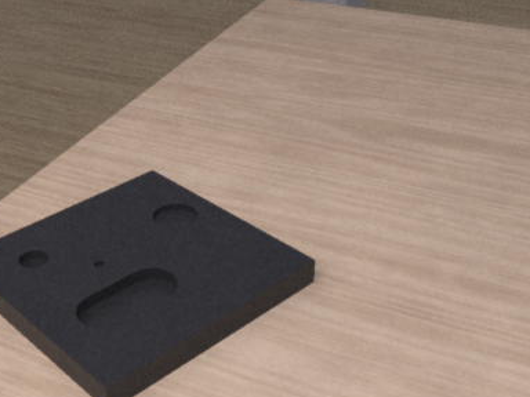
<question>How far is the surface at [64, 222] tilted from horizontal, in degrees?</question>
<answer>about 0°</answer>
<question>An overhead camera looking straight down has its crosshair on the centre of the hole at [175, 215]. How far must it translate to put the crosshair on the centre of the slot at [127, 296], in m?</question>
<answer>about 0.118 m</answer>
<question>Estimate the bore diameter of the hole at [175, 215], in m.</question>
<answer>about 0.040 m</answer>
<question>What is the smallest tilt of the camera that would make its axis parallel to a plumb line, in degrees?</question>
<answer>about 59°</answer>
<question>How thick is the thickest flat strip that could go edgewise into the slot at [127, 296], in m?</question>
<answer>about 0.042 m</answer>
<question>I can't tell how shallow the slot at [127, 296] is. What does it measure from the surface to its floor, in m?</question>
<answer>about 0.011 m</answer>
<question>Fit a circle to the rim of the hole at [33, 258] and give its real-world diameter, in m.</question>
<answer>about 0.025 m</answer>
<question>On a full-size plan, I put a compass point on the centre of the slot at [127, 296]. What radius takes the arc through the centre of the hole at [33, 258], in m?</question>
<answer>about 0.096 m</answer>
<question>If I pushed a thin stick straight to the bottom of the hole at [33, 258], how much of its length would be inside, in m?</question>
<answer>about 0.008 m</answer>
